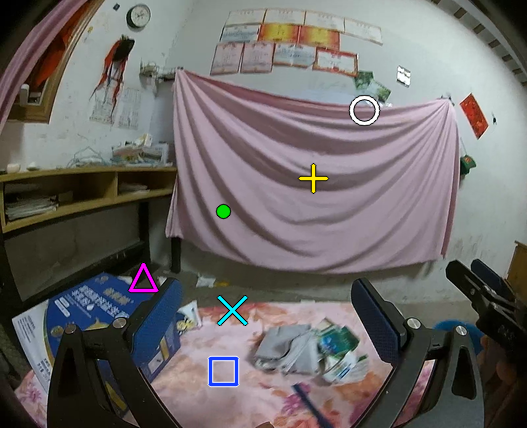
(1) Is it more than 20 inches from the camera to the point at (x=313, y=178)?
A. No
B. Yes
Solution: B
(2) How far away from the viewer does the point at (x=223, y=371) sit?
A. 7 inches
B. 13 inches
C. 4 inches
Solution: A
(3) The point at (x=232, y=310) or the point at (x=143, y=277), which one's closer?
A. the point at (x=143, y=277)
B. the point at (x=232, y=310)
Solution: B
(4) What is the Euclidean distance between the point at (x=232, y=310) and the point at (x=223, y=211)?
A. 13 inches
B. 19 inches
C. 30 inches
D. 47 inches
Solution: C
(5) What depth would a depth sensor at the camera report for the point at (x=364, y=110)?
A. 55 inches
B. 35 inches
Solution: B
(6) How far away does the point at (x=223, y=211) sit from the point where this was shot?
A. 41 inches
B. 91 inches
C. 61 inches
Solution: A
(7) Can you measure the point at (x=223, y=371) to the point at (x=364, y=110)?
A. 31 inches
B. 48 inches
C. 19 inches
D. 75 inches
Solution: B
